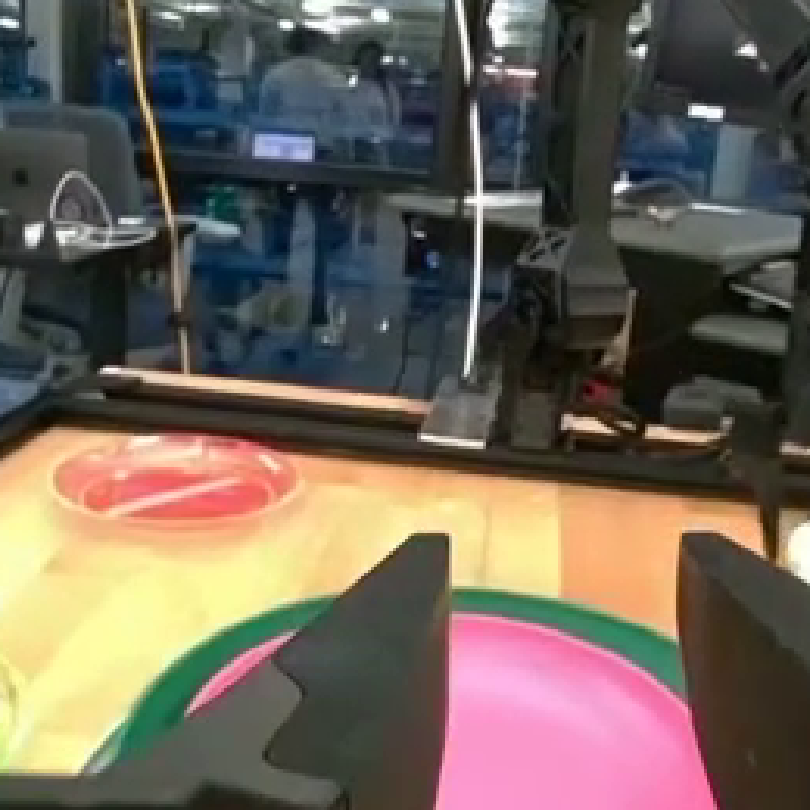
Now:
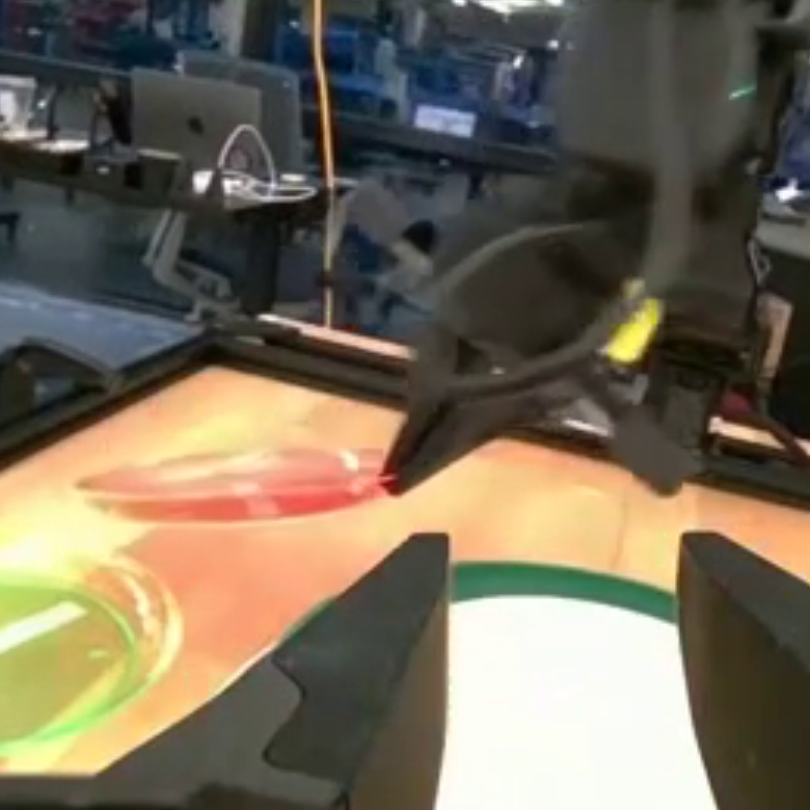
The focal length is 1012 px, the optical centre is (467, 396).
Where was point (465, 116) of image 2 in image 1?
[304, 140]
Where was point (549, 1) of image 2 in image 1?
[376, 18]
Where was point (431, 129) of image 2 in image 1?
[271, 156]
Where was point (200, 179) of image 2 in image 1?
[32, 232]
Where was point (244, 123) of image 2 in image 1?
[71, 170]
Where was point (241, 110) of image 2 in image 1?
[67, 157]
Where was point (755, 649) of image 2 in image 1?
on the gripper
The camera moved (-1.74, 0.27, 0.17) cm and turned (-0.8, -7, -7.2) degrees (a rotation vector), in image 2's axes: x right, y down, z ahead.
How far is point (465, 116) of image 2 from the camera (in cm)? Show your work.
Match in image 1: (304, 140)
Lens distortion: small
Without the rotation = (304, 140) rotated by (0.8, 7, 7.2) degrees = (462, 117)
Shift in x = 462 − 465 = -3 px, too small to triangulate
Estimated depth ≈ 340.1 cm
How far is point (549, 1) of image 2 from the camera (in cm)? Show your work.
Match in image 1: (376, 18)
Lens distortion: small
Without the rotation = (376, 18) rotated by (0.8, 7, 7.2) degrees = (549, 1)
Shift in x = 549 − 549 = 0 px, too small to triangulate
Estimated depth ≈ 328.8 cm
